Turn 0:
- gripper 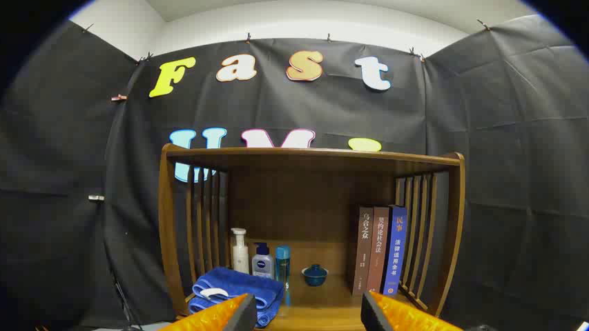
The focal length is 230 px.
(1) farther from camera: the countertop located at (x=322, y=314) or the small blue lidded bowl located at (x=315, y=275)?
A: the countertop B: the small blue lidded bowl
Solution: B
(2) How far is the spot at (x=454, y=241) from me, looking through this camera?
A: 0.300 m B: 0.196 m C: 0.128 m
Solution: A
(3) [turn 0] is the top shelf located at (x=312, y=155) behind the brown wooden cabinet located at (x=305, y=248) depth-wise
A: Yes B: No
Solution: B
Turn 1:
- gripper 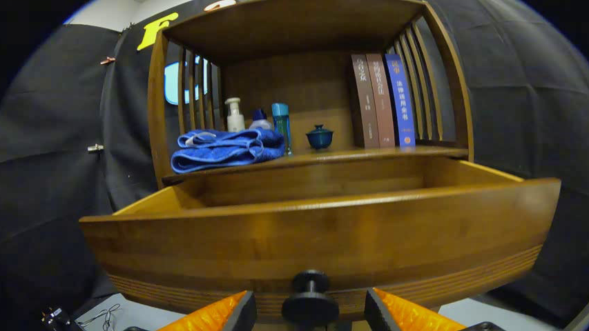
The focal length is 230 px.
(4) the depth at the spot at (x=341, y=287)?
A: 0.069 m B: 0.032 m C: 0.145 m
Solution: C
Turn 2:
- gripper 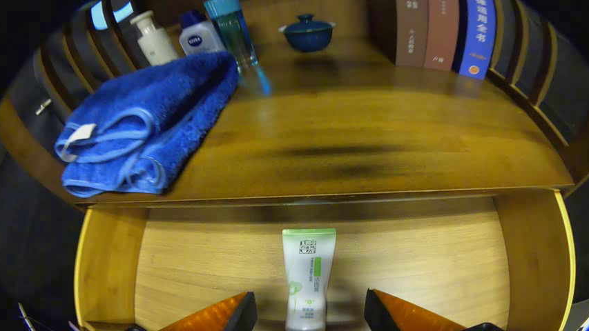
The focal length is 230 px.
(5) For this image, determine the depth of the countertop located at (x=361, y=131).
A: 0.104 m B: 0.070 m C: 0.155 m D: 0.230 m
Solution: C
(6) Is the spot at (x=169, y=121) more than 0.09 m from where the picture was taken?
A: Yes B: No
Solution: A
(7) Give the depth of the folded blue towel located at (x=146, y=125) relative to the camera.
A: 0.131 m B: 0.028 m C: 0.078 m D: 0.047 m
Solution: A
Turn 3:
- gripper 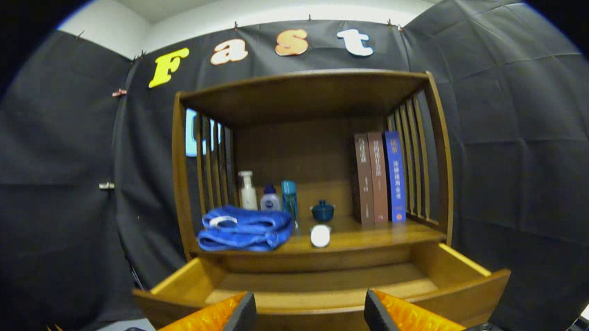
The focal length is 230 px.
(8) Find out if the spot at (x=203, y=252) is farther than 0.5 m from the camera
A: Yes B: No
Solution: B
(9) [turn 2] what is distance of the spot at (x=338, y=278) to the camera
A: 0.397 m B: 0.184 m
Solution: B
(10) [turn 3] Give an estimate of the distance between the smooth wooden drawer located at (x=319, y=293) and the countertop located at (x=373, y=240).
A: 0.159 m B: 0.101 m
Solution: A
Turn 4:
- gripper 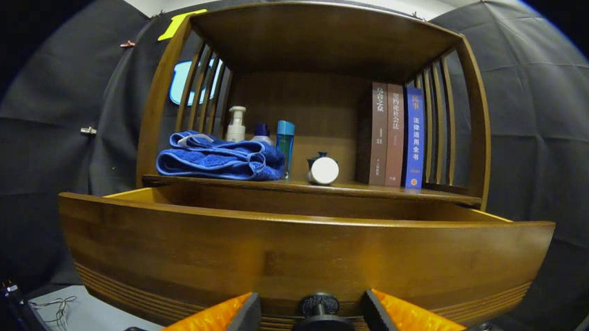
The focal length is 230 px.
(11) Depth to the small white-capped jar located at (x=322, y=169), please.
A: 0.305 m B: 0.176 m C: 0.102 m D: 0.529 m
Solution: A
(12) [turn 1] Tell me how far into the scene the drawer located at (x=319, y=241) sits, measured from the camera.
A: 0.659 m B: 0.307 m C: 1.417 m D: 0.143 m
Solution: D
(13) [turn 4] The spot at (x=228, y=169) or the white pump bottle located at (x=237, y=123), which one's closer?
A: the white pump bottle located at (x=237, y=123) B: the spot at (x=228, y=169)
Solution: B
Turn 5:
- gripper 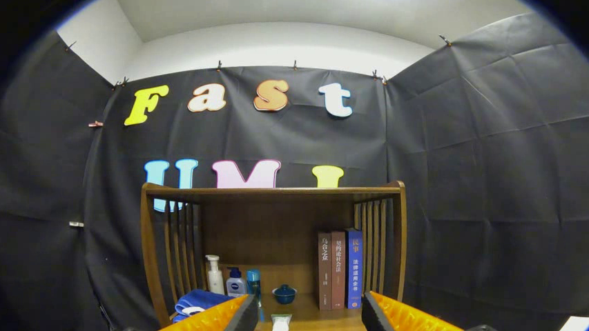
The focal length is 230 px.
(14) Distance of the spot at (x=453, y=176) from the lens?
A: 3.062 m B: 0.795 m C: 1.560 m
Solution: B
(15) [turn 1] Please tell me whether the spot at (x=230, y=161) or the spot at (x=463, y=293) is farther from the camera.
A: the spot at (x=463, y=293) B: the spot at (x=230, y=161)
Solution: B
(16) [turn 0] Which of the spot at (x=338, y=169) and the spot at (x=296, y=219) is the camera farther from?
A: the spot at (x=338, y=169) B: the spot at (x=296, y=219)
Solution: B
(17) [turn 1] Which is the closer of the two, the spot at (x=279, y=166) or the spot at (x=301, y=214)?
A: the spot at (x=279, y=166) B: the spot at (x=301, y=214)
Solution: B
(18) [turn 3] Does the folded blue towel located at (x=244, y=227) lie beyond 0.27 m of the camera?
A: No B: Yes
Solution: B
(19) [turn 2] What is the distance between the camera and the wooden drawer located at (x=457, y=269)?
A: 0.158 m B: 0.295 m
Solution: A
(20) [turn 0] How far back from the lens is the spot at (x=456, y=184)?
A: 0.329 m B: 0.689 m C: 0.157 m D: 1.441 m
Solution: A
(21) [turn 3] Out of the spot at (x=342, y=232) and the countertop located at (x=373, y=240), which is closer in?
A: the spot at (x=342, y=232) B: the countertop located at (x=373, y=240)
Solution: B
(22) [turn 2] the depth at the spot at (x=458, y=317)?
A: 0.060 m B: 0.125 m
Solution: B
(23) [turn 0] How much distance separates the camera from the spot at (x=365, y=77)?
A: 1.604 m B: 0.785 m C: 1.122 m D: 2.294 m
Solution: C
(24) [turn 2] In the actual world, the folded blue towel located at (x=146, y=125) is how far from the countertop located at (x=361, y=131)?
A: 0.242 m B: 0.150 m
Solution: B
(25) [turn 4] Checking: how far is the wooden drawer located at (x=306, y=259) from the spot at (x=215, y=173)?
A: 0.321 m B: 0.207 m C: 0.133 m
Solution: B
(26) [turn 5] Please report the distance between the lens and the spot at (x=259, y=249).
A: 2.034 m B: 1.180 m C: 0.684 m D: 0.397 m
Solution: C
